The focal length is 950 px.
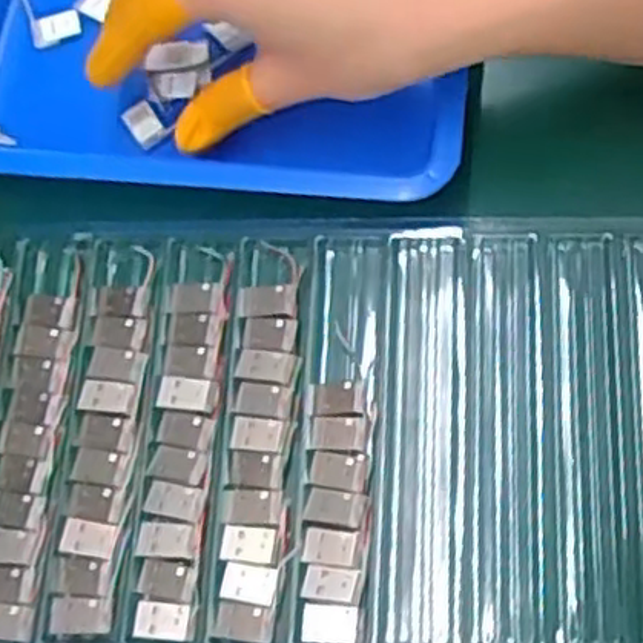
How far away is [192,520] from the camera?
13.35 inches

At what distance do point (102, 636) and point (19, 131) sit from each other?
0.20 meters

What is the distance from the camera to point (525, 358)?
34.7 centimetres

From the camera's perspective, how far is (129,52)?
14.39 inches

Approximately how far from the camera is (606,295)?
34.4cm

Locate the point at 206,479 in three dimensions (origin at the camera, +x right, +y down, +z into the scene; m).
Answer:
(-0.039, 0.055, 0.344)

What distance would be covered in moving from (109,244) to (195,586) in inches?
5.34

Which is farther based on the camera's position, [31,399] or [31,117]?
[31,117]

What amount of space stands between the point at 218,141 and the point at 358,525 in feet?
0.49

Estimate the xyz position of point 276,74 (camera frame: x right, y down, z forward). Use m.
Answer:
(-0.015, -0.087, 0.340)

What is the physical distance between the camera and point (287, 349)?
35.4 cm

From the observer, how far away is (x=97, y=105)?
407mm

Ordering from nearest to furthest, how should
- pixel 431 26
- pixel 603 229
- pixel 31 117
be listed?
pixel 431 26
pixel 603 229
pixel 31 117

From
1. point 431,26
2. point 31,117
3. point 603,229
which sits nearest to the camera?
point 431,26

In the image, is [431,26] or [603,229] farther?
[603,229]

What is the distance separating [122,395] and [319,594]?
0.10 metres

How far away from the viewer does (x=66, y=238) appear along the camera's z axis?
0.39 metres

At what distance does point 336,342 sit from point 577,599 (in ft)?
0.41

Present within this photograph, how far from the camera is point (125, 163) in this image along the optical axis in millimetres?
372

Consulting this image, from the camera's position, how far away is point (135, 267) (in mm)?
376

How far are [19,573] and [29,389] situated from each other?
65mm

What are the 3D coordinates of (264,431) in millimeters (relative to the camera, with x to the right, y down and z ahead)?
(-19, 39, 346)
